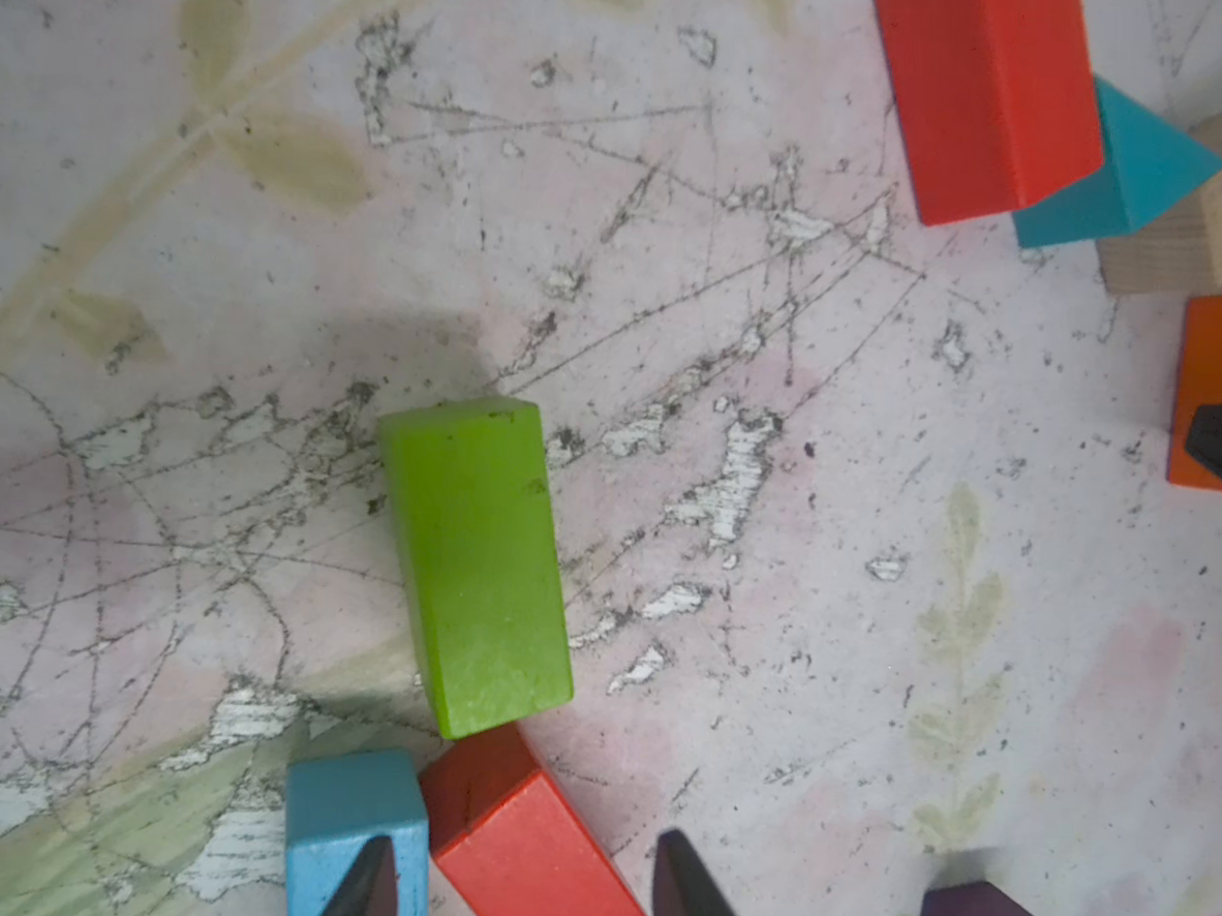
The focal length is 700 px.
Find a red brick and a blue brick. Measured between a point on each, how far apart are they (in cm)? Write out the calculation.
Red brick: at (548, 897), depth ≈ 15.5 cm
Blue brick: at (346, 810), depth ≈ 14.6 cm
Offset across the image ≈ 4.8 cm
Depth offset = 15.5 - 14.6 = 0.9 cm
Straight-line distance = sqrt(offset across the image^2 + depth offset^2) = sqrt(4.8^2 + 0.9^2) = 4.9 cm
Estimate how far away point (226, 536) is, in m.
0.151
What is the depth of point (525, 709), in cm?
14.6
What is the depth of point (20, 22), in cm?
12.6
